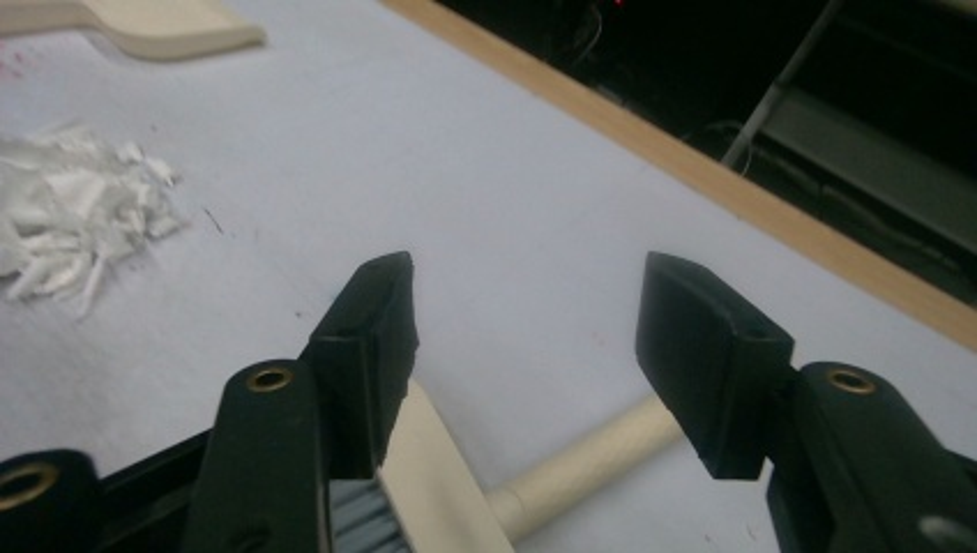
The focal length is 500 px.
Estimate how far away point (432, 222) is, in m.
0.310
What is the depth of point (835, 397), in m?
0.064
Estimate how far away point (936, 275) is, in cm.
136.7
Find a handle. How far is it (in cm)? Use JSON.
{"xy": [588, 459], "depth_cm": 22.3}
